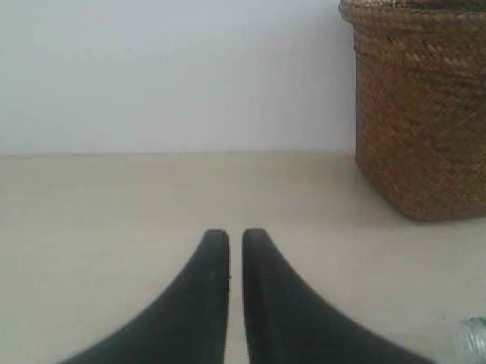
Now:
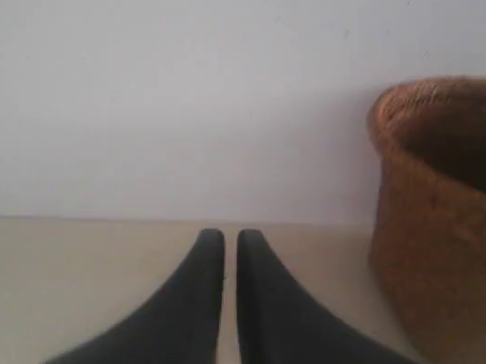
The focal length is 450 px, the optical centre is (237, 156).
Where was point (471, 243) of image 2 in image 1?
[423, 63]
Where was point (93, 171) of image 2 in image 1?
[111, 88]
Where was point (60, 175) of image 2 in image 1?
[83, 93]
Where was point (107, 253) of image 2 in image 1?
[124, 161]
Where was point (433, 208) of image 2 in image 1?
[392, 43]
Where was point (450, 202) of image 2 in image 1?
[403, 25]
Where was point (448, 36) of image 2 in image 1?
out of view
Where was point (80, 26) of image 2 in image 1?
out of view
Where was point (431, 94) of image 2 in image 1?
[392, 2]
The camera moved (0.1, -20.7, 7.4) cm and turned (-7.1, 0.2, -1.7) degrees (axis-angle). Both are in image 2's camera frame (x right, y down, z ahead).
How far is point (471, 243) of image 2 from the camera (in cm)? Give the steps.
Same point in image 1: (423, 63)
Lens distortion: small
Without the rotation = (423, 63) rotated by (7.1, -0.2, 1.7) degrees = (431, 9)
Parallax in y = 9 - 243 = -234 px
Pixels from centre = 9 - 156 = -147 px
Depth = (focal length × move down - pixels from centre × move ahead) / parallax = (450 × (-20.7) - (-147) × 7.4) / (-234) = (-9315 - (-1087.8)) / (-234) = -8227.2 / (-234) = 35.2 cm
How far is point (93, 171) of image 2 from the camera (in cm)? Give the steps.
Same point in image 1: (111, 88)
Lens distortion: small
Without the rotation = (111, 88) rotated by (7.1, -0.2, 1.7) degrees = (109, 26)
Parallax in y = 26 - 171 = -145 px
Pixels from centre = 26 - 156 = -130 px
Depth = (focal length × move down - pixels from centre × move ahead) / parallax = (450 × (-20.7) - (-130) × 7.4) / (-145) = (-9315 - (-962)) / (-145) = -8353 / (-145) = 57.6 cm
